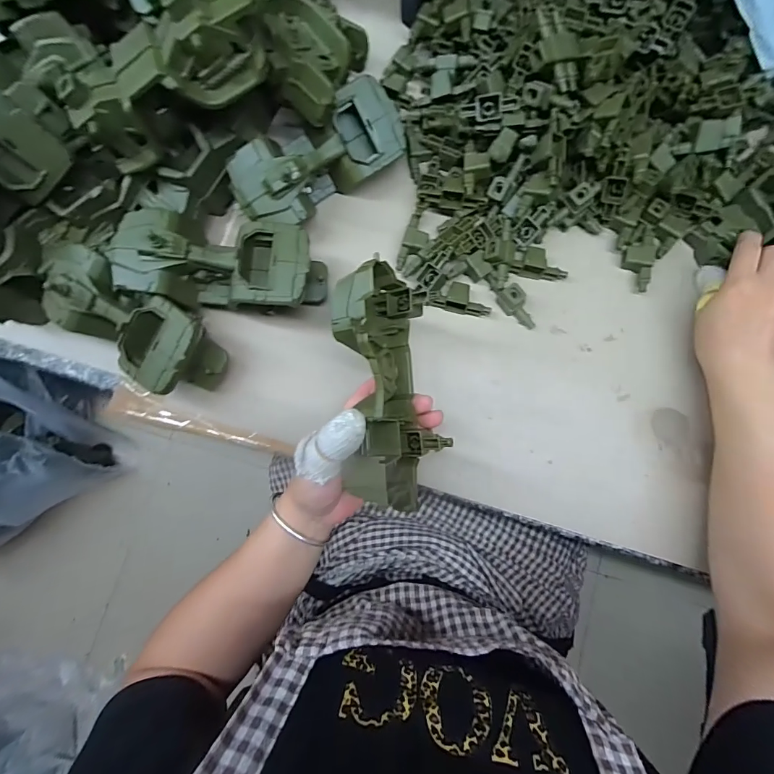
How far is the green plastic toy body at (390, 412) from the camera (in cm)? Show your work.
Endpoints: (380, 259), (402, 511)
True size: about 19.0 cm
Apparent size = sqrt((402 - 380)^2 + (511 - 259)^2) = 253 px
Focal length: about 410 px
Depth = focal length * true size / apparent size = 410 * 19.0 / 253 = 30.8 cm
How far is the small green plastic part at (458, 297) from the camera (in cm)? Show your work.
Endpoints: (428, 296), (491, 310)
True size: about 6.5 cm
Apparent size = sqrt((491 - 428)^2 + (310 - 296)^2) = 65 px
Depth = focal length * true size / apparent size = 410 * 6.5 / 65 = 41.0 cm
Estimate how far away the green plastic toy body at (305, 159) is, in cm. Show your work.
Endpoints: (239, 207), (396, 108)
True size: about 18.5 cm
Apparent size = sqrt((396 - 239)^2 + (207 - 108)^2) = 186 px
Depth = focal length * true size / apparent size = 410 * 18.5 / 186 = 40.8 cm
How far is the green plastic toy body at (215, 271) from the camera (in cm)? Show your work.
Endpoints: (106, 250), (327, 276)
True size: about 21.0 cm
Apparent size = sqrt((327 - 106)^2 + (276 - 250)^2) = 223 px
Depth = focal length * true size / apparent size = 410 * 21.0 / 223 = 38.6 cm
